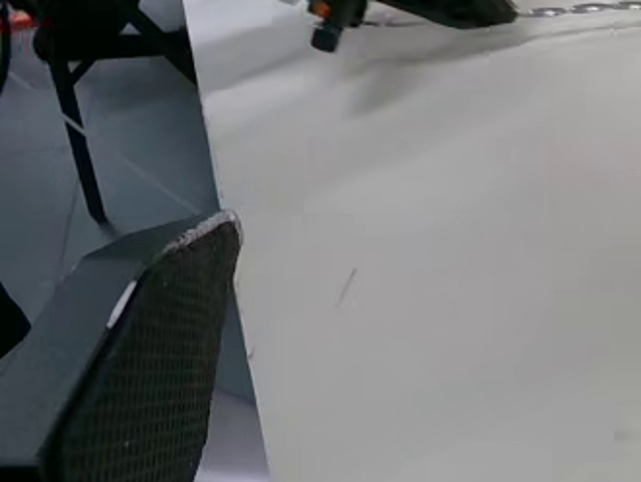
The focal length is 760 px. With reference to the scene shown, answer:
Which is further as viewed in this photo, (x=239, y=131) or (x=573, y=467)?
(x=239, y=131)

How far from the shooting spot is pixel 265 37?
45.6 cm

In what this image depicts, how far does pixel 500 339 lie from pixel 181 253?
0.192 meters

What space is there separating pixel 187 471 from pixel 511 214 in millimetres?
232

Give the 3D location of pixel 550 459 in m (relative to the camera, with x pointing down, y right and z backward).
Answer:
(0.065, 0.068, -0.224)

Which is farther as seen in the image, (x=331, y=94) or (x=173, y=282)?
(x=331, y=94)

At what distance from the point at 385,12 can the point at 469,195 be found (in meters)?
0.171

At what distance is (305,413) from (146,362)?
0.636 feet

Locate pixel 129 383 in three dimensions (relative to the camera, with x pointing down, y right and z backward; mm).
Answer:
(13, -17, -73)

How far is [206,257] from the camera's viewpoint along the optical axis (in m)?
0.093

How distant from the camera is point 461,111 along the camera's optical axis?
0.352 m

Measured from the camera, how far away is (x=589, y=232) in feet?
0.915

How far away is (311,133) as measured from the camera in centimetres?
37.5

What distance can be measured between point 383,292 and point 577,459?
0.321 ft

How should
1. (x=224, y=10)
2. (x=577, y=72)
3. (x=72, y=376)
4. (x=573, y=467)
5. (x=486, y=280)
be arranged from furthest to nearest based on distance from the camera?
(x=224, y=10), (x=577, y=72), (x=486, y=280), (x=573, y=467), (x=72, y=376)

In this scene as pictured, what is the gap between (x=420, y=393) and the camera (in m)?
0.255

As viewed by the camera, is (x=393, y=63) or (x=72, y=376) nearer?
(x=72, y=376)

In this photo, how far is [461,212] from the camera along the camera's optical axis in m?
0.307

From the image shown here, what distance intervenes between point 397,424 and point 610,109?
17.1 cm

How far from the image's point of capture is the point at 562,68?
35.2 cm

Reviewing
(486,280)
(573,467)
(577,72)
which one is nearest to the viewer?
(573,467)

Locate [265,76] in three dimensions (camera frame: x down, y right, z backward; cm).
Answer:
(-9.1, -3.0, -42.5)

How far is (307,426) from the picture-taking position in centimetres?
26.1
